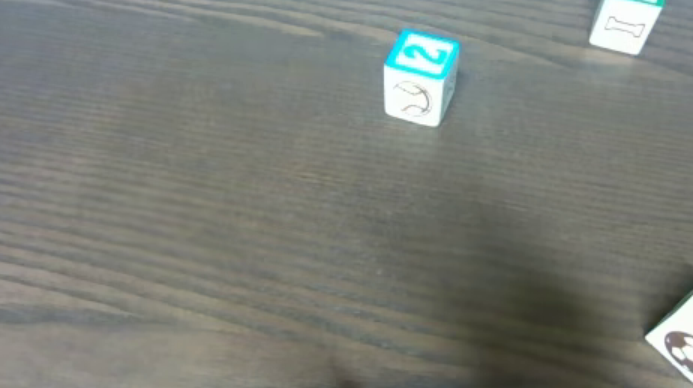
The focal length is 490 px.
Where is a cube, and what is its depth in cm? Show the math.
Location: (423, 59)
Edge pixels: (409, 120), (429, 35)
Size in pixels = √((429 - 409)² + (120 - 35)²) = 87 px
True size ≈ 4.0 cm
Depth = focal length × true size / size in pixels = 490 × 4.0 / 87 = 22.5 cm
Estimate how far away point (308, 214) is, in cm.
21.9
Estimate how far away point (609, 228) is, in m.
0.219
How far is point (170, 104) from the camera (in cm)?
25.0
